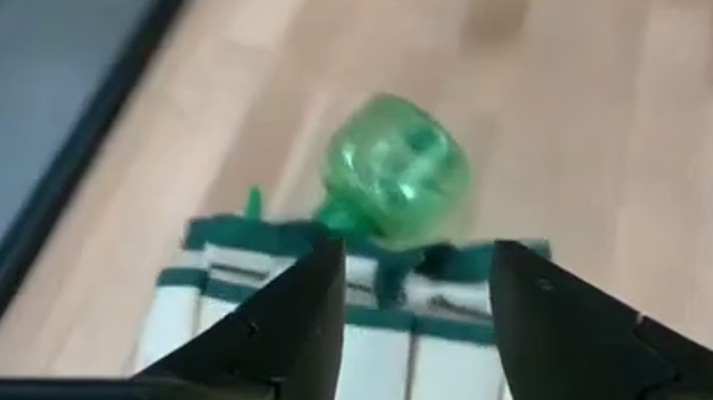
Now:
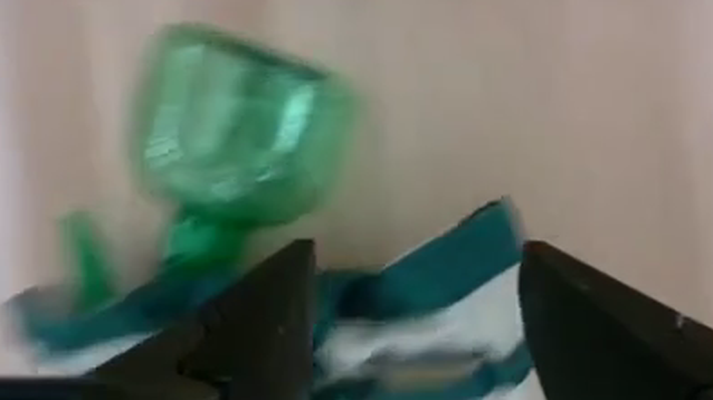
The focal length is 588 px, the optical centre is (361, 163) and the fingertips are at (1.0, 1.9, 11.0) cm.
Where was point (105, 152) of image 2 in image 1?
[290, 162]
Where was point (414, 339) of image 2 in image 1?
[461, 294]
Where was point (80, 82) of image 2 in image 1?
[295, 119]
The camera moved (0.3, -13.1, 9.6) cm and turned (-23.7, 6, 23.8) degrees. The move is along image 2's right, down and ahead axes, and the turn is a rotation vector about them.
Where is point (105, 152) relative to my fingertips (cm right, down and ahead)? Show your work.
Match in image 1: (290, 162)
Lens distortion: small
With the camera's turn undone = (290, 162) rotated by (23.7, -6, -23.8) degrees = (172, -44)
Disparity in y = -44 - 152 = -196 px
Pixels from centre = -44 - 163 = -207 px
Depth = (focal length * move down - pixels from centre * move ahead) / disparity = (588 * (-13.1) - (-207) * 9.6) / (-196) = (-7702.8 - (-1987.2)) / (-196) = -5715.6 / (-196) = 29.2 cm
Right of the camera = (x - centre x) * depth / focal length = (105 - 361) * 29.2 / 588 = -12.7 cm
Down from the camera = (y - centre y) * depth / focal length = (152 - 163) * 29.2 / 588 = -0.5 cm
From the fingertips = (right, down, depth) - fingertips = (-12.7, -0.5, 29.2) - (1.0, 1.9, 11.0) = (-13.7, -2.4, 18.2) cm
Is that point where the fingertips would close? no
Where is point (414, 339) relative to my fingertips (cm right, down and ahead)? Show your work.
Match in image 1: (461, 294)
Lens distortion: small
With the camera's turn undone = (461, 294) rotated by (23.7, -6, -23.8) degrees = (393, 15)
Disparity in y = 15 - 339 = -324 px
Pixels from centre = 15 - 163 = -148 px
Depth = (focal length * move down - pixels from centre * move ahead) / disparity = (588 * (-13.1) - (-148) * 9.6) / (-324) = (-7702.8 - (-1420.8)) / (-324) = -6282 / (-324) = 19.4 cm
Right of the camera = (x - centre x) * depth / focal length = (414 - 361) * 19.4 / 588 = 1.7 cm
Down from the camera = (y - centre y) * depth / focal length = (339 - 163) * 19.4 / 588 = 5.8 cm
From the fingertips = (right, down, depth) - fingertips = (1.7, 5.8, 19.4) - (1.0, 1.9, 11.0) = (0.7, 3.9, 8.4) cm
Is that point where the fingertips would close? no
